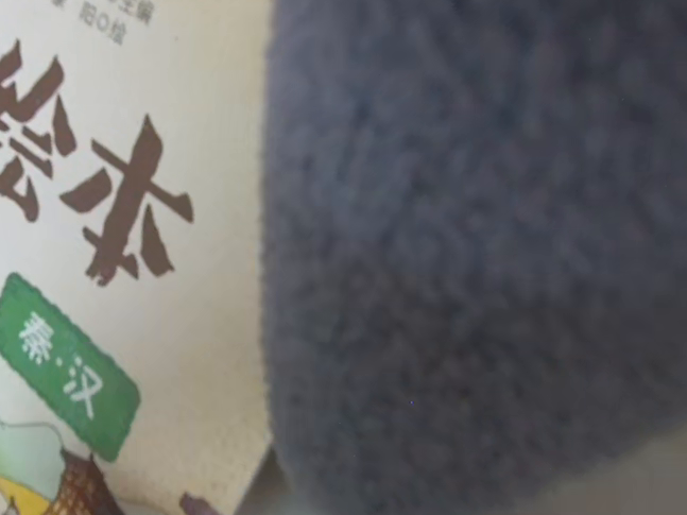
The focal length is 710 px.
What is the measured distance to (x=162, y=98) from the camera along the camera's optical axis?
9.7 centimetres

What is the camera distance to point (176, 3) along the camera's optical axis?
94mm

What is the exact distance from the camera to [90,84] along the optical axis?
3.93 inches

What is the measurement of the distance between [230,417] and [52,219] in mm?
40

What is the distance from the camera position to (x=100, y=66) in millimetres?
99

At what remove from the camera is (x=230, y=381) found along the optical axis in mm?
103

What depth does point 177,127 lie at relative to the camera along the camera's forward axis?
9.7cm

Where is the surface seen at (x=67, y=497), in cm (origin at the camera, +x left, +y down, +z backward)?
(4.7, 3.8, -11.5)

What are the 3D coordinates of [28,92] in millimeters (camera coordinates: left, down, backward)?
(50, -24, -103)

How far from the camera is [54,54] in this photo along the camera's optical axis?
0.101m

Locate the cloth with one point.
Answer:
(670, 36)

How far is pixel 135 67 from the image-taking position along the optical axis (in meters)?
0.097
